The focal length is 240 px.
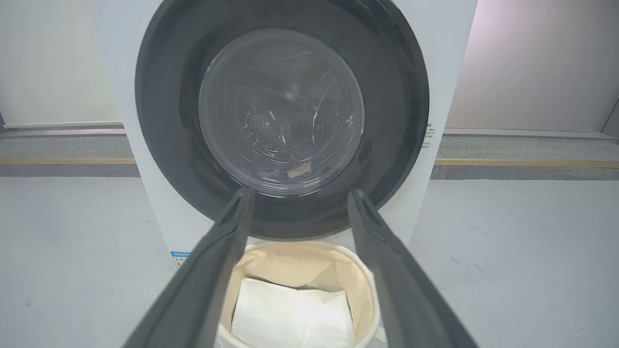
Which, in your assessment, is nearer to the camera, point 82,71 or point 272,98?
point 272,98

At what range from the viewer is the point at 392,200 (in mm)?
512

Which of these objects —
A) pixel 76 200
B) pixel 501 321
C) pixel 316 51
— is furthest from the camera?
pixel 76 200

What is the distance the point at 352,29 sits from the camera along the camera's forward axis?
0.334 metres

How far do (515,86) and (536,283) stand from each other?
1091 mm

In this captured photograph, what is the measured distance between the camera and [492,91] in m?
1.298

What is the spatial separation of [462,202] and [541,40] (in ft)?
3.143

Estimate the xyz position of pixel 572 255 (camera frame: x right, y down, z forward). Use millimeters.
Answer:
(932, 308, 783)

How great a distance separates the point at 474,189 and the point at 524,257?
440mm

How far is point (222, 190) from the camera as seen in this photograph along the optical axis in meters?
0.468

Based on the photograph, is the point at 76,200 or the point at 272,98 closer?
the point at 272,98

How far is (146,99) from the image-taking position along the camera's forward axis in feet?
1.246

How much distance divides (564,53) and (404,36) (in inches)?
60.74

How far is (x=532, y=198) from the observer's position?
109.7 centimetres

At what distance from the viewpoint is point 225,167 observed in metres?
0.491

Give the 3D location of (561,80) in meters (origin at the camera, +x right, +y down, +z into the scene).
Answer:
(1.412, -0.492, 1.247)

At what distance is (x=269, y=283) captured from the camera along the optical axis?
1.884 feet

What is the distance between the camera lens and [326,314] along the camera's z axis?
1.737 ft

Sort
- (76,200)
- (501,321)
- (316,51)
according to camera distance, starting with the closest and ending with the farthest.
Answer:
(316,51) < (501,321) < (76,200)

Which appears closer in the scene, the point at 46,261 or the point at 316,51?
the point at 316,51

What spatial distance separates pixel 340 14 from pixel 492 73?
1.356 meters

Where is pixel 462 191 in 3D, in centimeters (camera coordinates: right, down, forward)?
(75.6, 11.3, 115.3)

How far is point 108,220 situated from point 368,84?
1.147 m
